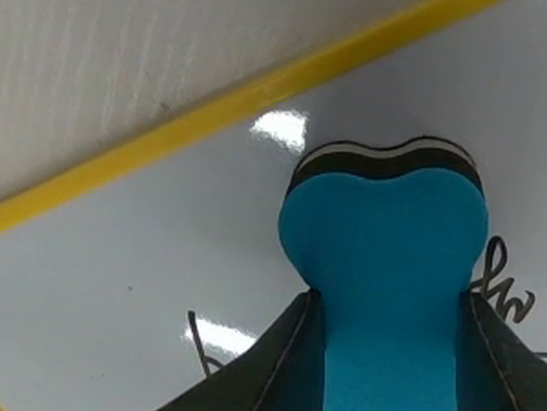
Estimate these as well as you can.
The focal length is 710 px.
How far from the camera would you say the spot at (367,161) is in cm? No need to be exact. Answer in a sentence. I'd estimate 14 cm.
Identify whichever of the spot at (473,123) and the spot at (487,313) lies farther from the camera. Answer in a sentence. The spot at (473,123) is more distant.
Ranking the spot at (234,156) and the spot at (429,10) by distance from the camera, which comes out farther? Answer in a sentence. I think the spot at (234,156).
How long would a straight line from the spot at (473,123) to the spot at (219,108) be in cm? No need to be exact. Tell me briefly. roughly 5 cm
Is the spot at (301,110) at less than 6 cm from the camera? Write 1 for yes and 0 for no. 0
